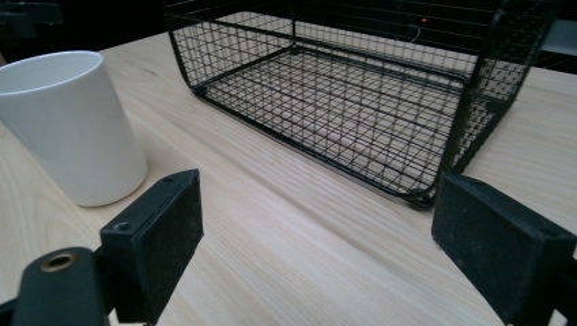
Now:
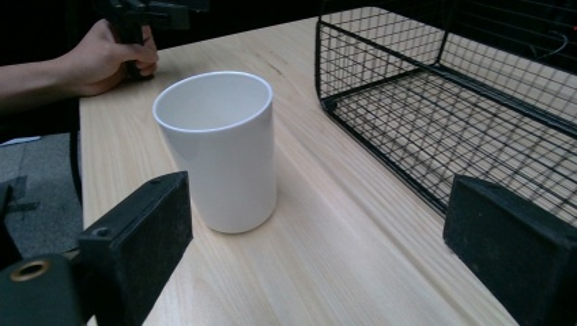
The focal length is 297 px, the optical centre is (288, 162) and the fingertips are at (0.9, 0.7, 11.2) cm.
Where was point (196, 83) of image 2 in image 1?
[31, 64]
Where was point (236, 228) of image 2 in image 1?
[104, 197]
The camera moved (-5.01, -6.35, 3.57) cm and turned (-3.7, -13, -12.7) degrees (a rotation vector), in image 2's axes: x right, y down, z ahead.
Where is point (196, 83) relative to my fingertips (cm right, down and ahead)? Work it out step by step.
Same point in image 1: (31, 64)
Lens distortion: small
Corrected for the turn = (31, 64) rotated by (3.7, 13, 12.7) degrees = (151, 16)
Disparity in y = 16 - 83 = -67 px
Pixels from centre = 16 - 162 = -146 px
Depth = (focal length * move down - pixels from centre * move ahead) / disparity = (297 * (-6.35) - (-146) * 3.57) / (-67) = (-1885.95 - (-521.22)) / (-67) = -1364.73 / (-67) = 20.4 cm
Right of the camera = (x - centre x) * depth / focal length = (196 - 288) * 20.4 / 297 = -6.3 cm
Down from the camera = (y - centre y) * depth / focal length = (83 - 162) * 20.4 / 297 = -5.4 cm
Offset = (right, down, depth) - fingertips = (-6.3, -5.4, 20.4) - (0.9, 0.7, 11.2) = (-7.2, -6.1, 9.2) cm
Would the fingertips close on that exact spot? no
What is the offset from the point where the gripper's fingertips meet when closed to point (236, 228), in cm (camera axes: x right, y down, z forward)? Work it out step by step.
Same point in image 1: (104, 197)
Lens distortion: small
Corrected for the turn = (104, 197) rotated by (3.7, 13, 12.7) degrees = (186, 145)
Disparity in y = 145 - 228 = -83 px
Pixels from centre = 145 - 162 = -17 px
Depth = (focal length * move down - pixels from centre * move ahead) / disparity = (297 * (-6.35) - (-17) * 3.57) / (-83) = (-1885.95 - (-60.69)) / (-83) = -1825.26 / (-83) = 22.0 cm
Right of the camera = (x - centre x) * depth / focal length = (236 - 288) * 22.0 / 297 = -3.9 cm
Down from the camera = (y - centre y) * depth / focal length = (228 - 162) * 22.0 / 297 = 4.9 cm
Offset = (right, down, depth) - fingertips = (-3.9, 4.9, 22.0) - (0.9, 0.7, 11.2) = (-4.8, 4.2, 10.8) cm
Would the fingertips close on that exact spot? no
